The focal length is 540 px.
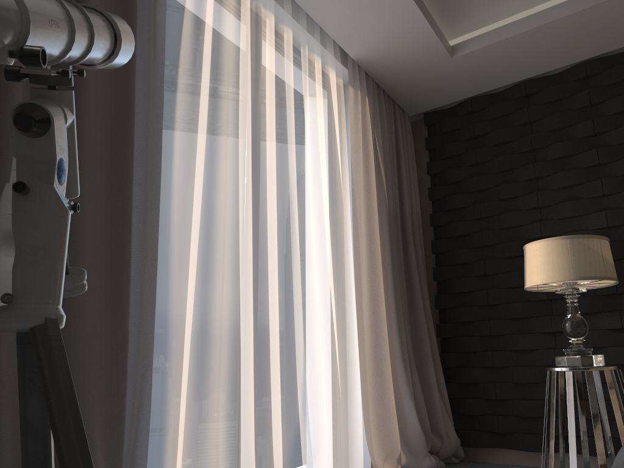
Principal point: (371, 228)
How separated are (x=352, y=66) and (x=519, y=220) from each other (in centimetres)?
147

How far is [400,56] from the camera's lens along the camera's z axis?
11.0 feet

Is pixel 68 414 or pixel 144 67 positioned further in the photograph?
pixel 144 67

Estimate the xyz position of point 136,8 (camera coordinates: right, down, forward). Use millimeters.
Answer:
(-751, -707, 1720)

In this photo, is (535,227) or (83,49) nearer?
(83,49)

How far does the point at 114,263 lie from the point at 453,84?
2.80 metres

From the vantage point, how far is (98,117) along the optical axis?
1.54 meters

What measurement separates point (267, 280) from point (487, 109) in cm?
226

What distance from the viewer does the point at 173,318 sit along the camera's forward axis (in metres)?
1.81

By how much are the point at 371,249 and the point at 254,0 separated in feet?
4.87

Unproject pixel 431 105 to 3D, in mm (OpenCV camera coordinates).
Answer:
(456, -920, 4012)

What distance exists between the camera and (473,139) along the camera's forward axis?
387 cm

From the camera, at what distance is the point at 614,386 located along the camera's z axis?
2732mm

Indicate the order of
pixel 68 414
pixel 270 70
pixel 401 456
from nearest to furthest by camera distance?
pixel 68 414 < pixel 270 70 < pixel 401 456

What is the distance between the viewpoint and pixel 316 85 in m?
2.93

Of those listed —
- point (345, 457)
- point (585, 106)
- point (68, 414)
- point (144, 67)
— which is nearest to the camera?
point (68, 414)

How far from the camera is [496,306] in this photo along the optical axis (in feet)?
11.6

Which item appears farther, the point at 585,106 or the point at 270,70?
the point at 585,106

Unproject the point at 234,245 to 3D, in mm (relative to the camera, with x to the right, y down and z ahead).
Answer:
(-545, 67, 2148)

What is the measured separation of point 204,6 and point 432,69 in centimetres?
174

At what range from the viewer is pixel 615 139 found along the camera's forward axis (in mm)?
3270

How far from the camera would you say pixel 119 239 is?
58.9 inches

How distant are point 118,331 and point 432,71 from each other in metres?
2.70
